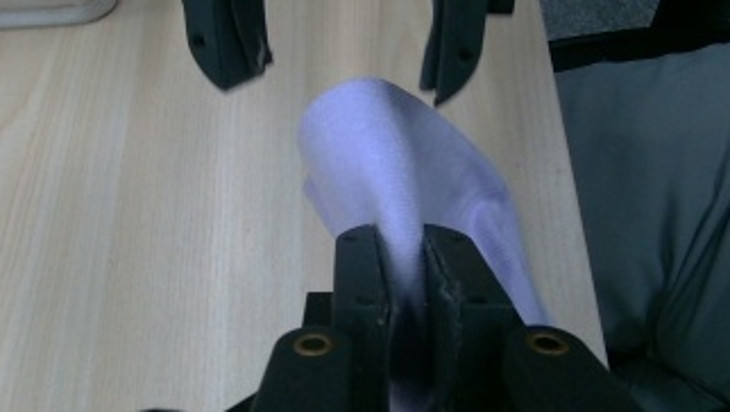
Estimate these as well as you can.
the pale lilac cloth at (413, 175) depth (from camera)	0.093 metres.
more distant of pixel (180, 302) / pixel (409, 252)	Pixel (180, 302).
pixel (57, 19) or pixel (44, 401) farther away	Pixel (57, 19).
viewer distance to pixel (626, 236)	0.259 metres.
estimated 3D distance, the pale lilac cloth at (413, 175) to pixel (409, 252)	0.015 metres.
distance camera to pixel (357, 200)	0.094 metres.
